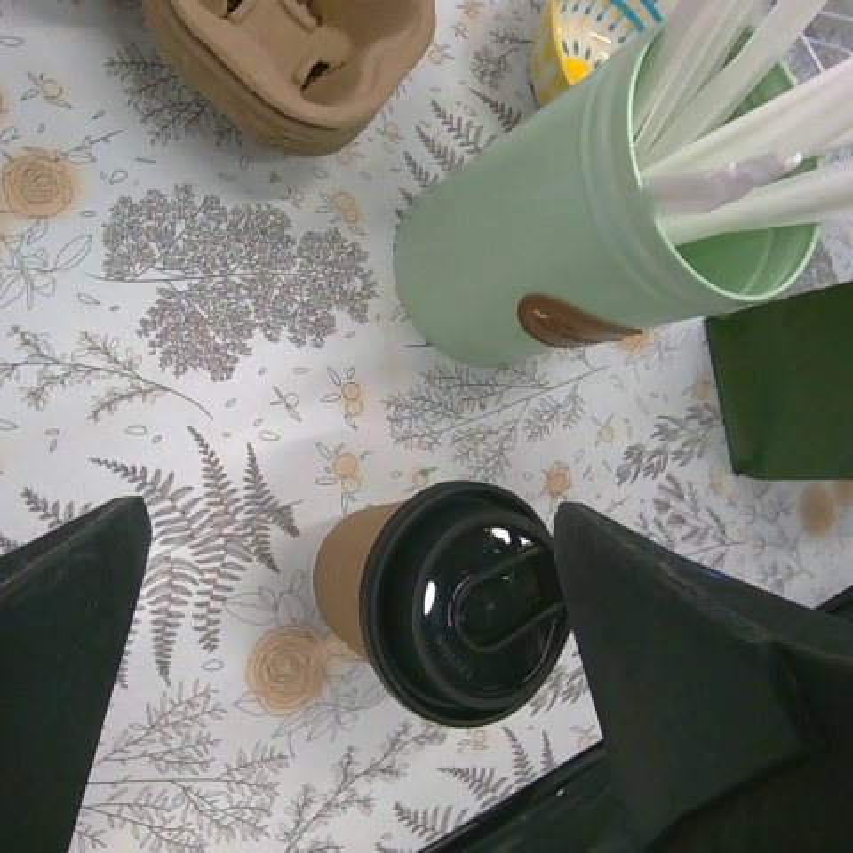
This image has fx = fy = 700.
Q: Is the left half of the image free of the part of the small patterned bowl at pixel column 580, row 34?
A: yes
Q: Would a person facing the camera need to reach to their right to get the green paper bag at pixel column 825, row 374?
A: no
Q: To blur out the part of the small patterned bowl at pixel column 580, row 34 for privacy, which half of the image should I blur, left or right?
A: right
